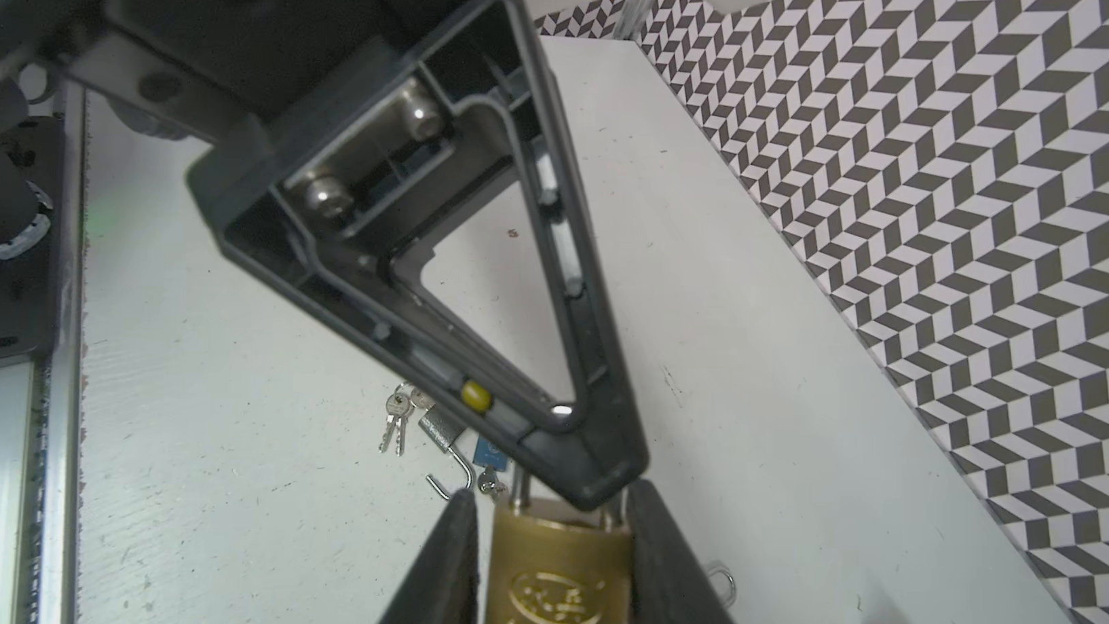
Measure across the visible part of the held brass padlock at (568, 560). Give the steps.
Physical size: about 2.3 cm
Edges: (490, 553), (632, 566)
Apparent size = sqrt((632 - 490)^2 + (566 - 553)^2) = 143 px
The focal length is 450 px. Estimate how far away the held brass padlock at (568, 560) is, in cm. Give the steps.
Depth = focal length * physical size / apparent size = 450 * 2.3 / 143 = 7.2 cm
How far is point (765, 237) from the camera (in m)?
0.58
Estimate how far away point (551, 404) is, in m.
0.08
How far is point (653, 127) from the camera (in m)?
0.64
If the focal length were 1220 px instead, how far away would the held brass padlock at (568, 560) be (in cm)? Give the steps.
Depth = focal length * physical size / apparent size = 1220 * 2.3 / 143 = 19.6 cm
